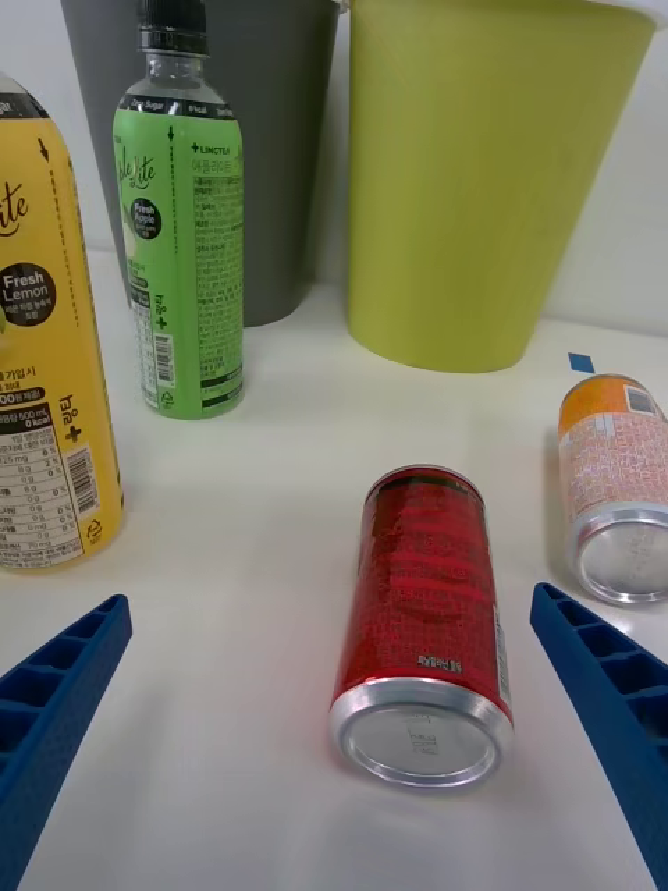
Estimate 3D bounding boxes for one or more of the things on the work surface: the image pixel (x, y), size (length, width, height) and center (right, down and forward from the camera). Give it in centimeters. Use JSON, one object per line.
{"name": "red can", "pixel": [420, 698], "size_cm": [9.9, 4.8, 5.3], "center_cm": [3.0, 5.9, 19.3]}

